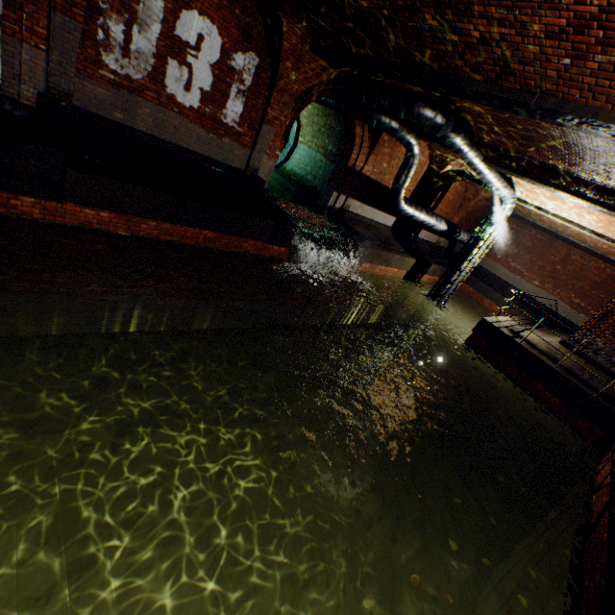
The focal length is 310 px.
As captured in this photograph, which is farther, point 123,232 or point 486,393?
point 486,393

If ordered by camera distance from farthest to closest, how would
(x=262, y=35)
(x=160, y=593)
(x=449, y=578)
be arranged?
(x=262, y=35), (x=449, y=578), (x=160, y=593)

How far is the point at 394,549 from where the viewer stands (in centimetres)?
802

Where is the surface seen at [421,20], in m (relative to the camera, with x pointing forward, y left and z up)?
(4.79, -1.77, 4.47)

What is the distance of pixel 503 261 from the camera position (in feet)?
72.4

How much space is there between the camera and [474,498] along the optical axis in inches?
417

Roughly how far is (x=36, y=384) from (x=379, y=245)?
12945 millimetres

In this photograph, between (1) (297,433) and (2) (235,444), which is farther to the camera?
(1) (297,433)

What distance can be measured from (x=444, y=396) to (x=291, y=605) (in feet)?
30.7

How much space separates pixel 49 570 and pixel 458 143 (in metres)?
12.9

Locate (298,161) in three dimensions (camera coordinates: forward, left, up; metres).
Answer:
(15.70, 0.47, 7.43)

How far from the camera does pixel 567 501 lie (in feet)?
26.4

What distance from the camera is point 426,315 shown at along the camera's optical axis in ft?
51.2

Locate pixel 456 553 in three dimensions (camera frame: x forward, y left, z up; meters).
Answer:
(8.36, -4.06, -6.70)

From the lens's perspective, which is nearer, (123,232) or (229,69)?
(123,232)

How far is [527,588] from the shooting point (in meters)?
4.30

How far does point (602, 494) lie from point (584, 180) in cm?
724

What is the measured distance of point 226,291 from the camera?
10.1 m

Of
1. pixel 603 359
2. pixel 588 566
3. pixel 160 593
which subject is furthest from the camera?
pixel 603 359

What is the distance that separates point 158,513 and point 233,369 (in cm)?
463

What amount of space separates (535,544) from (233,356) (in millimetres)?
9629

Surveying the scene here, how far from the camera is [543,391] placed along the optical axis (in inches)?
416

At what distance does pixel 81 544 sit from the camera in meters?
5.58
